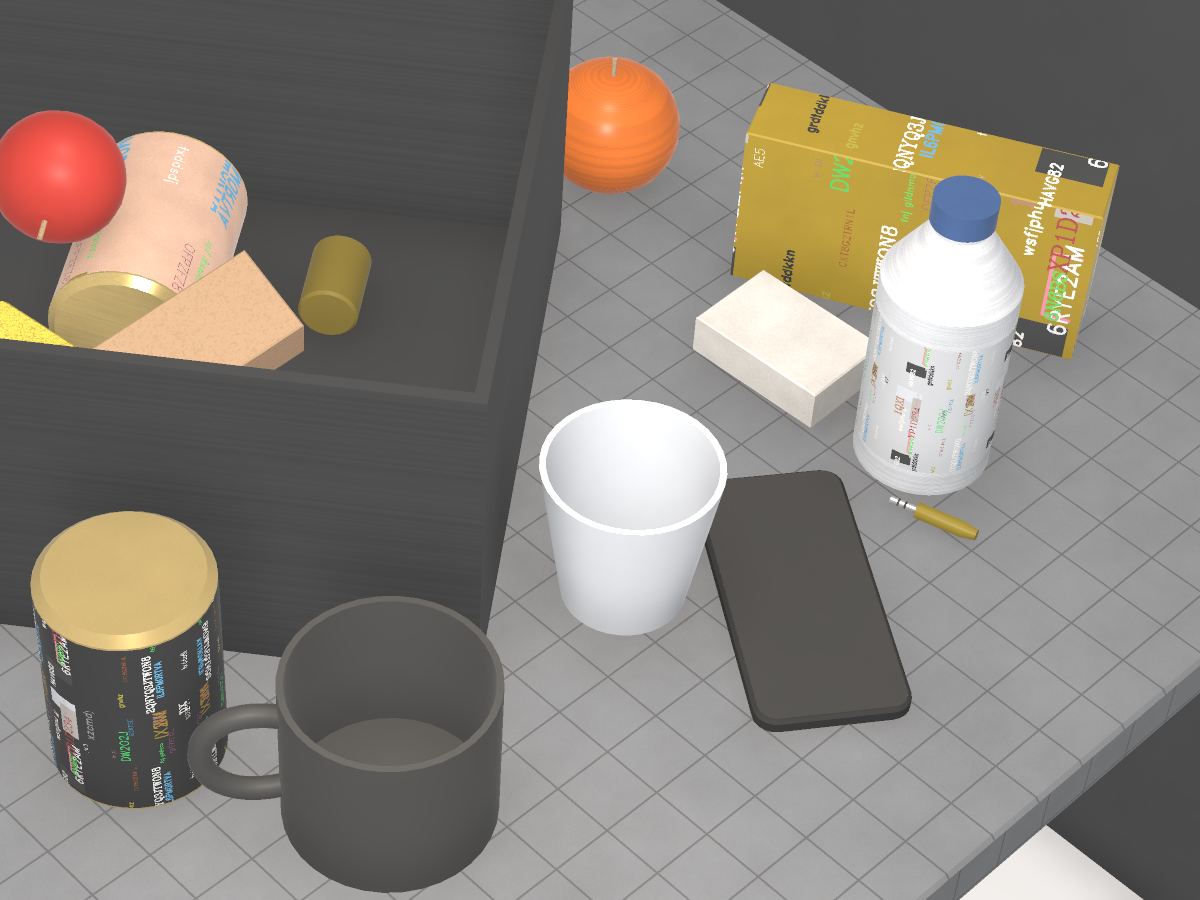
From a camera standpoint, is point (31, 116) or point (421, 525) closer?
point (421, 525)

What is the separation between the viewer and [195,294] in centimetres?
131.3

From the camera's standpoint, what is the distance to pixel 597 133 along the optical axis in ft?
4.781

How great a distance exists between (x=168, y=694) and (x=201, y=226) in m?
0.290

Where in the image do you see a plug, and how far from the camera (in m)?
(938, 519), 1.345 m

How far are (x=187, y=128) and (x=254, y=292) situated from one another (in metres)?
0.172

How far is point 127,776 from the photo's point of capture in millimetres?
1194

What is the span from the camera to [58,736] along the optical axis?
1.197 m

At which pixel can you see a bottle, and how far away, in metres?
(939, 345), 1.297 metres

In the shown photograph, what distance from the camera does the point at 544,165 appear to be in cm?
131.4

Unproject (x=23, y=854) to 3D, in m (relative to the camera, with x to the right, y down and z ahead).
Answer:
(-0.236, 0.166, 1.195)

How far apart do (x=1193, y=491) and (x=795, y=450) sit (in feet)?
0.618

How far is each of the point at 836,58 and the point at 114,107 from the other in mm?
569

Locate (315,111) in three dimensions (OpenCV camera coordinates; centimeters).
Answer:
(-14.0, -16.7, 143.7)

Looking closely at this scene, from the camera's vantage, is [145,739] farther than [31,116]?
No

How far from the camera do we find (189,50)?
4.653 ft

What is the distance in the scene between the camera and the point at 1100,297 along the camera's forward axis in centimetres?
146.8

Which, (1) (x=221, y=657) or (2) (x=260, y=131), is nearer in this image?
(1) (x=221, y=657)

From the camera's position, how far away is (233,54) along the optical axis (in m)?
1.417
